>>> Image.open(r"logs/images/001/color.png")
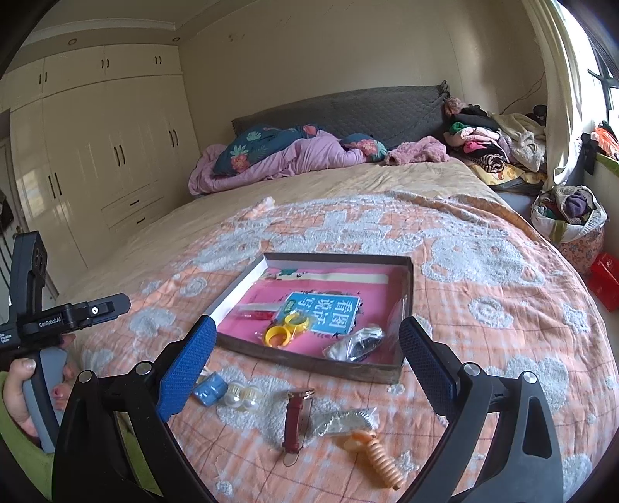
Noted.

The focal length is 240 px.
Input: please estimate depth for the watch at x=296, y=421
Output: 201 millimeters
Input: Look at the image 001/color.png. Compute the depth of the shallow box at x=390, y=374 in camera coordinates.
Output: 224 millimeters
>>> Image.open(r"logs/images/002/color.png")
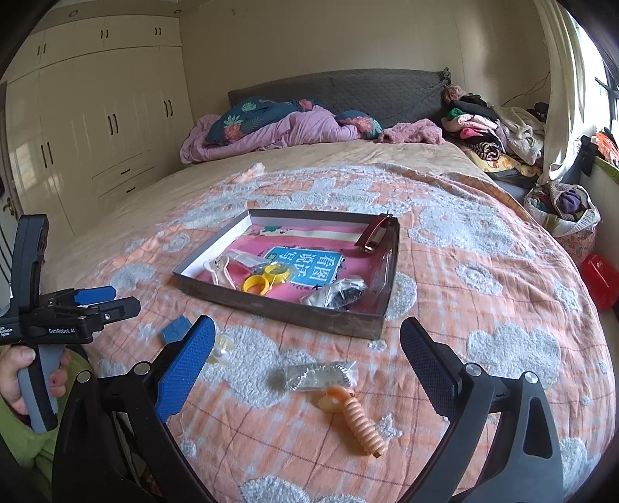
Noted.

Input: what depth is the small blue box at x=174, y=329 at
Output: 255 millimeters
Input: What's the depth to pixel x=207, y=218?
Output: 568 millimeters
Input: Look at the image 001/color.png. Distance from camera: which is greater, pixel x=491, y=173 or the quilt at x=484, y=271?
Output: pixel x=491, y=173
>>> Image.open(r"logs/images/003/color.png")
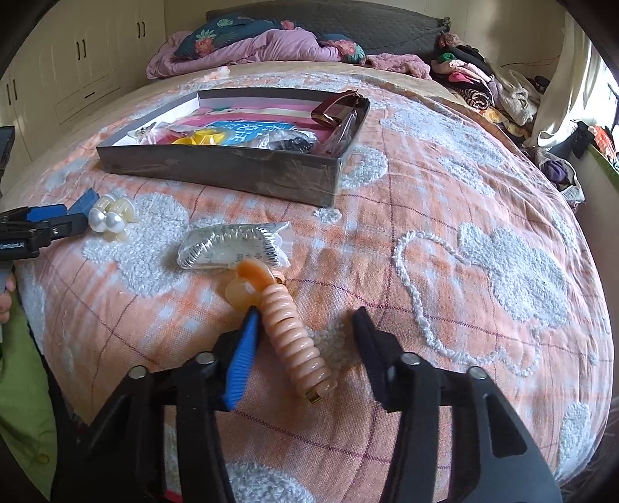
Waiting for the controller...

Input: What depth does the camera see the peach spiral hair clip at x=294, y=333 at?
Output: 99 millimeters
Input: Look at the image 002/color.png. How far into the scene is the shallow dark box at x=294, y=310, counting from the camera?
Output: 252 millimeters
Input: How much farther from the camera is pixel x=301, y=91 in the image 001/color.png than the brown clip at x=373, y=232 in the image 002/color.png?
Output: 1632 millimeters
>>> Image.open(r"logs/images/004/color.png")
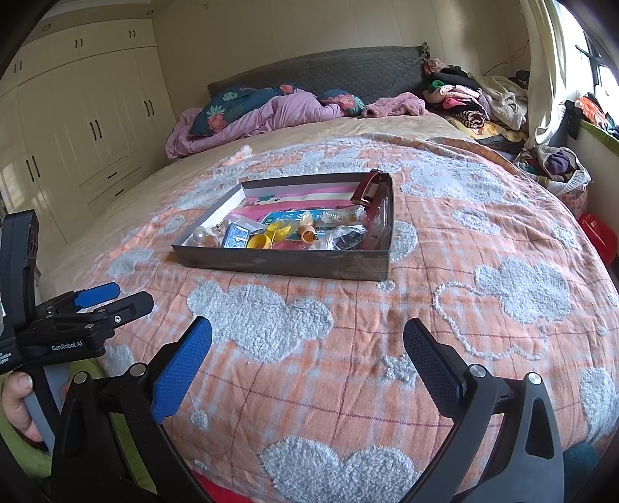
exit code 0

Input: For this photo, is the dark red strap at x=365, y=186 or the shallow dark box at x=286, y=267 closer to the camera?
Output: the shallow dark box
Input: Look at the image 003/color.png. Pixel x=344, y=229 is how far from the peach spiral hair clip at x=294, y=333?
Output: 84 millimeters
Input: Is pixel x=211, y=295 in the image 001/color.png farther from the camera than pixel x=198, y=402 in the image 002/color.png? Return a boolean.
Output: true
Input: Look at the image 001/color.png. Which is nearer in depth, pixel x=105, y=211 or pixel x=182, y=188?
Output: pixel x=105, y=211
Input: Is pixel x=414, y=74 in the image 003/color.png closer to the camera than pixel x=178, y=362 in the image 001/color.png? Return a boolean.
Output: false
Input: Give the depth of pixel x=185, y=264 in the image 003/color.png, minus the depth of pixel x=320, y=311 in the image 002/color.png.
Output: -111 millimeters
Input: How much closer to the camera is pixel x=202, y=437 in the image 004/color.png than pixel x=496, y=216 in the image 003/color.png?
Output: 24 millimeters
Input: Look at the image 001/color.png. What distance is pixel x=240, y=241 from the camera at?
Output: 696 millimeters
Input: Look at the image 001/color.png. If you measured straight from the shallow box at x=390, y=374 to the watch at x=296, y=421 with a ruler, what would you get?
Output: 112 millimeters
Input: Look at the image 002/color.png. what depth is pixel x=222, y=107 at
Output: 2273 millimeters
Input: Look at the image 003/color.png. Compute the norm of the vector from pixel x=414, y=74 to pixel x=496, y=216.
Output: 1337 millimeters
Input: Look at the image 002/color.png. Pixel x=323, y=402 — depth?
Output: 187 millimeters
